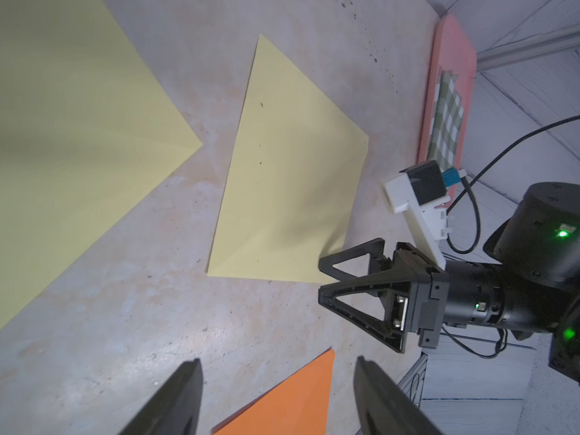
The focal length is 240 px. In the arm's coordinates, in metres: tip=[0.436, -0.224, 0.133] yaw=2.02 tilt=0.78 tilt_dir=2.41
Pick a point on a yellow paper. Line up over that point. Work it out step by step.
Yellow paper: at (301, 145)
Spot straight below the gripper: (166, 278)
Error right in the image ≈ 0.140 m
Error up in the image ≈ 0.096 m
Image right, in the arm's axes = (cos(yaw), sin(yaw)) = (cos(2.02), sin(2.02)) = (-0.434, 0.901)
Image up, in the arm's axes = (-sin(yaw), cos(yaw)) = (-0.901, -0.434)
Move = error right × image right + error up × image up = 0.140 × (-0.434, 0.901) + 0.096 × (-0.901, -0.434) = (-0.147, 0.084) m
Goal = tip + move = (0.436, -0.224) + (-0.147, 0.084) = (0.289, -0.140) m
Length of the move = √((-0.147)² + 0.084²) = 0.169 m
Lined up already (within 0.02 m)? 0.169 ≥ 0.02, so no
